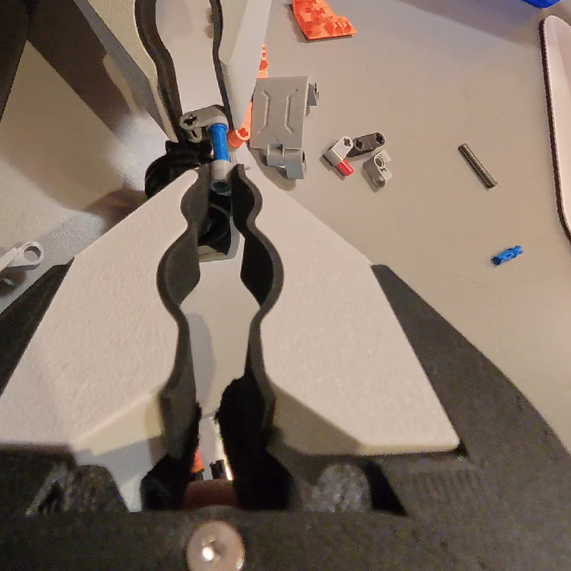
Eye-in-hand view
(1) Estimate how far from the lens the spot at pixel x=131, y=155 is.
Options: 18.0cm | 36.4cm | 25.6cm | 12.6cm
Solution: 18.0cm
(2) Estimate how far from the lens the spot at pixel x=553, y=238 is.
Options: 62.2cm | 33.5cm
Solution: 33.5cm
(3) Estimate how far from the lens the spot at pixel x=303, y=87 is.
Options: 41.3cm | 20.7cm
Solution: 20.7cm
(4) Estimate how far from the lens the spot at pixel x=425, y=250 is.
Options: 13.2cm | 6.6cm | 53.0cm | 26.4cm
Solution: 26.4cm
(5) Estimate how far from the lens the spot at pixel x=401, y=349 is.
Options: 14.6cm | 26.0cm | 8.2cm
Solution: 8.2cm
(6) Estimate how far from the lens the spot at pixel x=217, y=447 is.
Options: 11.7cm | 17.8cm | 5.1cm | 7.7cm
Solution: 17.8cm
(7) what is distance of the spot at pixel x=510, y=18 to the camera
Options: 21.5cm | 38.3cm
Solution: 38.3cm
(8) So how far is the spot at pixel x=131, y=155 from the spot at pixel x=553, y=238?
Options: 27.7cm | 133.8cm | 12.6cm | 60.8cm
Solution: 27.7cm
